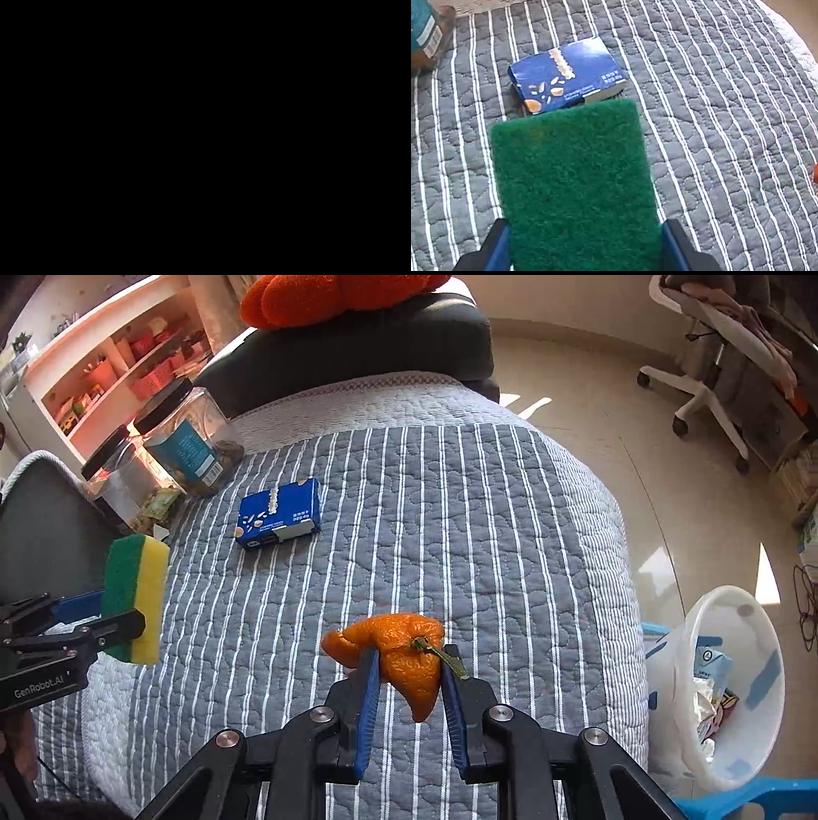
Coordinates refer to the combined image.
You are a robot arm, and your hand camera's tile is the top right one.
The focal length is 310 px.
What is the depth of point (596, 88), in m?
0.261
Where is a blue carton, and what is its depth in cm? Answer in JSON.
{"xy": [566, 80], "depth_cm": 26.3}
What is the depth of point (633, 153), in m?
0.113
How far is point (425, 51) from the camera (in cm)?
26.0
